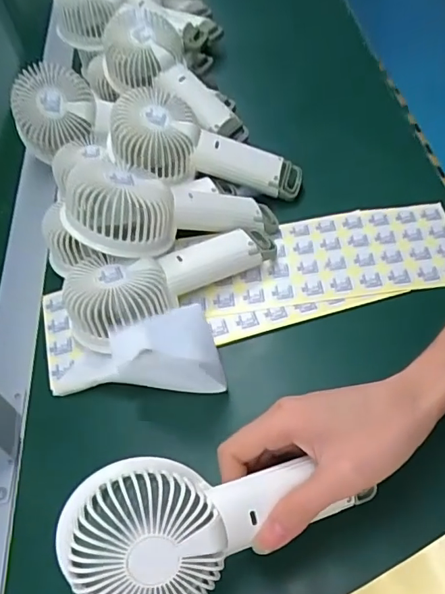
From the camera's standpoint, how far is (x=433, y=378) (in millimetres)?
269

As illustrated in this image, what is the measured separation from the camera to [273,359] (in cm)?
39.6

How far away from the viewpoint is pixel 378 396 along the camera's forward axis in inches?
10.49

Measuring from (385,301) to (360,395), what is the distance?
17.1 centimetres

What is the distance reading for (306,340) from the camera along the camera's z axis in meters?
0.406

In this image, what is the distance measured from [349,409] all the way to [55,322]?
0.289 m

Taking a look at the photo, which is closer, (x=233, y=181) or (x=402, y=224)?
(x=402, y=224)

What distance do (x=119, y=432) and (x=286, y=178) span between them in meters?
0.297

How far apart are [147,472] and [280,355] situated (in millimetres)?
170

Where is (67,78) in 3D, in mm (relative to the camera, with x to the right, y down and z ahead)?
(-148, -201, 600)

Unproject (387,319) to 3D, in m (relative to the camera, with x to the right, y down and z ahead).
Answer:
(0.140, 0.021, 0.410)

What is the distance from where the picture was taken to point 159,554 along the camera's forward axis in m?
0.229

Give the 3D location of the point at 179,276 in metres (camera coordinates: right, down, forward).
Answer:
(-0.034, -0.011, 0.440)

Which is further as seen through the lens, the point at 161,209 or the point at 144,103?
the point at 144,103

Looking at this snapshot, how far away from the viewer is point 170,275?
0.438 m

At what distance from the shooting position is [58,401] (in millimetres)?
398

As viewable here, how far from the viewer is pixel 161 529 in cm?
23.5

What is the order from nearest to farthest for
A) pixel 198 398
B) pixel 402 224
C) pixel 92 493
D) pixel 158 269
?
pixel 92 493, pixel 198 398, pixel 158 269, pixel 402 224

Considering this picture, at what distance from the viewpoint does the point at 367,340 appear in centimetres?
40.0

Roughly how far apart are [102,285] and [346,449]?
24.6 cm

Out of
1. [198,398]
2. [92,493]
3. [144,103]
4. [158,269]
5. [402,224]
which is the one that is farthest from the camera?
[144,103]

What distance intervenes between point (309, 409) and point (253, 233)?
0.802ft
